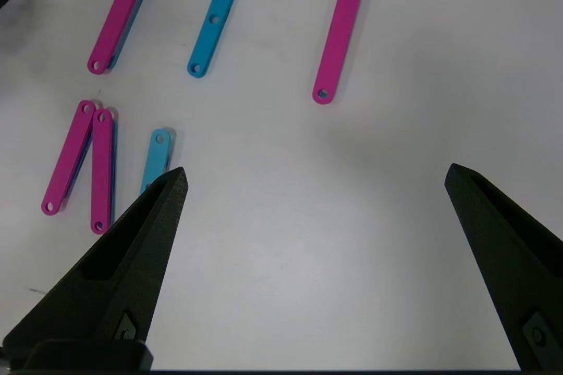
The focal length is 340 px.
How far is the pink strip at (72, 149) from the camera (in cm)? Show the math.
Physical size ≈ 13.0 cm
Edges: (48, 214), (91, 101)
Size in the image = sqrt((91 - 48)^2 + (214 - 101)^2) = 121 px
Depth = focal length * physical size / size in the image = 340 * 13.0 / 121 = 36.5 cm
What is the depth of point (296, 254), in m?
0.323
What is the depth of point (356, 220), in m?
0.314
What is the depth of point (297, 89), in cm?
32.2
